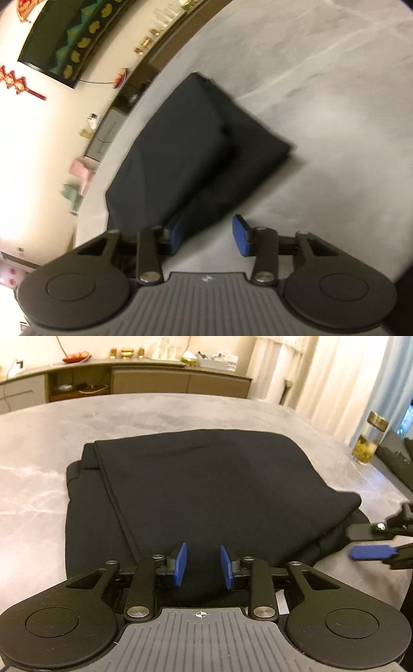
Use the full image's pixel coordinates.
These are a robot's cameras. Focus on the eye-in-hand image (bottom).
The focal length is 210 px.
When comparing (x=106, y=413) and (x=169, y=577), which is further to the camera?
(x=106, y=413)

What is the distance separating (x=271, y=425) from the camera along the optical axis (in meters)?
0.489

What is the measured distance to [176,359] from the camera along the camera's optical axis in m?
1.525

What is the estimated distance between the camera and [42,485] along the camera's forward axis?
18.9cm

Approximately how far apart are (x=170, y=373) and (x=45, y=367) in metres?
1.004

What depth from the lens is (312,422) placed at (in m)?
0.680

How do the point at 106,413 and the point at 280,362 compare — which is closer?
the point at 106,413

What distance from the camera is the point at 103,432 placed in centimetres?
29.3

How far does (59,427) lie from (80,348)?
162.1 centimetres

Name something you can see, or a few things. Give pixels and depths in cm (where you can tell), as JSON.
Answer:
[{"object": "glass jar", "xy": [368, 442]}, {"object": "grey marbled table", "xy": [27, 470], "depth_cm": 19.9}]

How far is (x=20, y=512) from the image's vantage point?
0.155 m

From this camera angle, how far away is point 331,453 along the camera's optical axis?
18.25 inches

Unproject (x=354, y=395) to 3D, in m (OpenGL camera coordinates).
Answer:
(1.321, 0.956, -1.377)

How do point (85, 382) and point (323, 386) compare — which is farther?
point (323, 386)

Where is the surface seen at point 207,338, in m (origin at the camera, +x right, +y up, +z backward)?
(0.014, 1.565, -1.585)

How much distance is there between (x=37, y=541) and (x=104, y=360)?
5.462 ft

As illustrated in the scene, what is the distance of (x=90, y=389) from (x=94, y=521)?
5.277 feet

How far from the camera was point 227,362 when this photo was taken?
1737 mm
